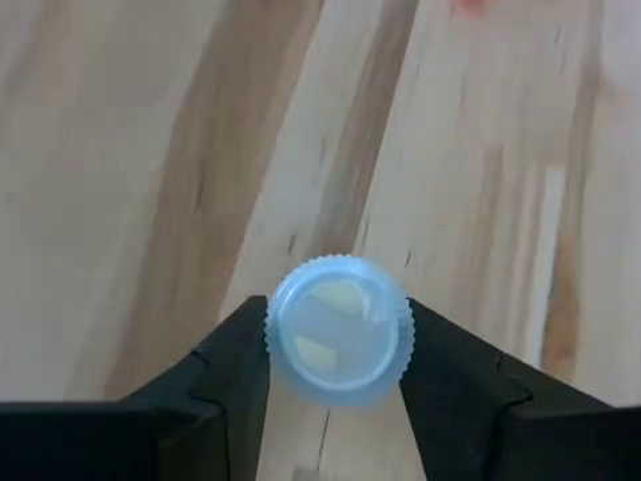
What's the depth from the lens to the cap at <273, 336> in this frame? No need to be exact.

Roughly 9 cm.

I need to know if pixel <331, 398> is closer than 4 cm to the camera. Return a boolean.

false

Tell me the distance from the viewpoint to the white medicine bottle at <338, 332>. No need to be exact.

That's 9 cm.

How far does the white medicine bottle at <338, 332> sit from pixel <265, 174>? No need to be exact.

Around 11 cm, point to point.

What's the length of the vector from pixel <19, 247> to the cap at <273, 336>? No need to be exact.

My estimate is 13 cm.

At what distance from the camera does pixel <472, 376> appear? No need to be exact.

The camera is 7 cm from pixel <472, 376>.

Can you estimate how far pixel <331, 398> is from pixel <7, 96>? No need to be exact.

Just about 18 cm.

